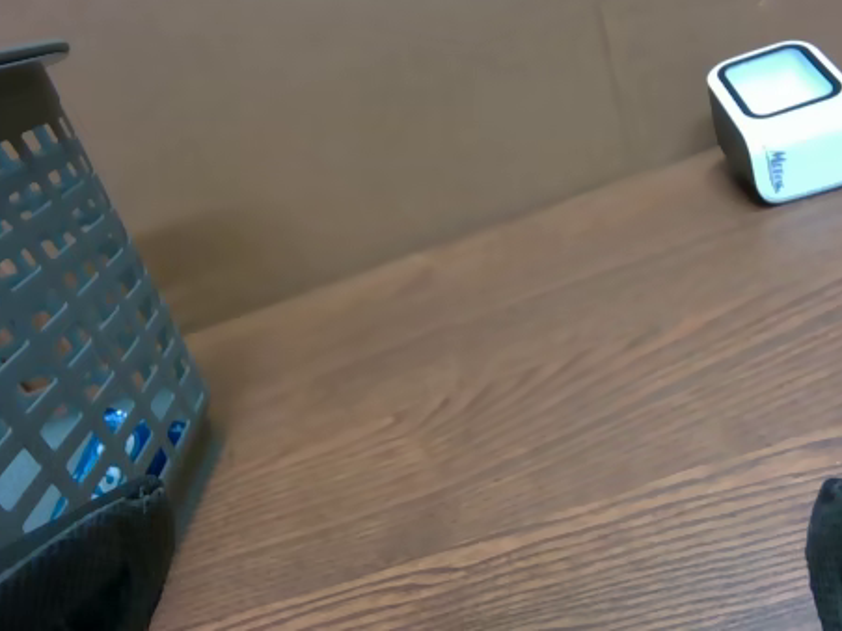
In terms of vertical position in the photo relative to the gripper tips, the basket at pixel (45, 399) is further up.
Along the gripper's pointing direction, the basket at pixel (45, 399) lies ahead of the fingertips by 16 cm.
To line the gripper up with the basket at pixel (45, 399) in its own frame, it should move 21 cm to the left and 10 cm down.
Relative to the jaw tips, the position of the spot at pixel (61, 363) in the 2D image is higher.
